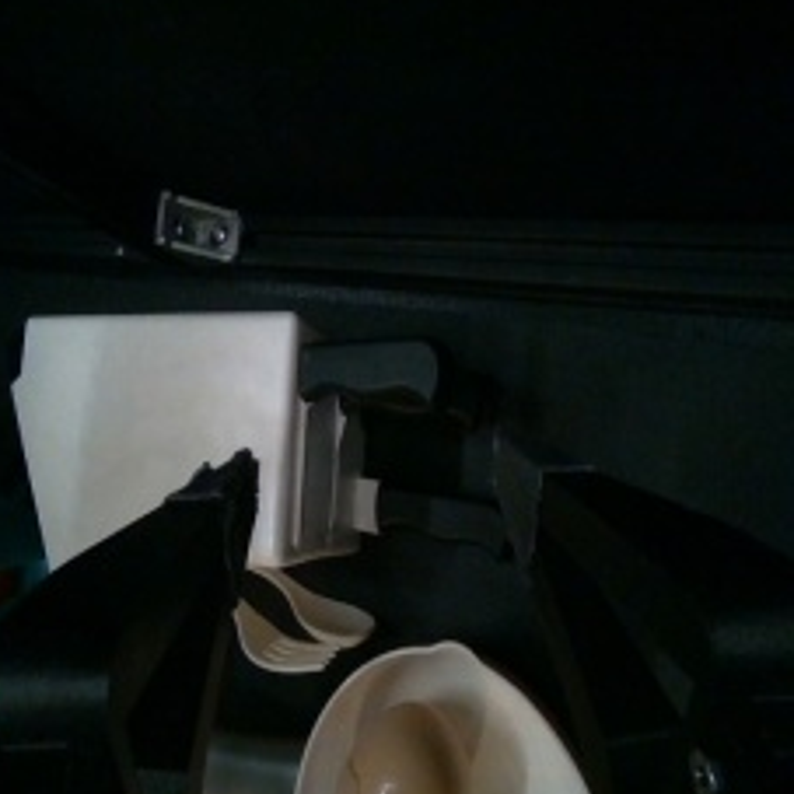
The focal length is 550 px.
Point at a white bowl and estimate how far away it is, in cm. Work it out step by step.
Location: (519, 785)
Edge pixels: (309, 746), (561, 746)
Size in the image = 561 - 309 = 252 px
Actual size ~ 9.1 cm
Distance from the camera = focal length * actual size / size in the image = 550 * 9.1 / 252 = 19.9 cm
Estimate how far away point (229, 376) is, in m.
0.199
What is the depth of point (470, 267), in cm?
22.4
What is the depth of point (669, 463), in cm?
18.7
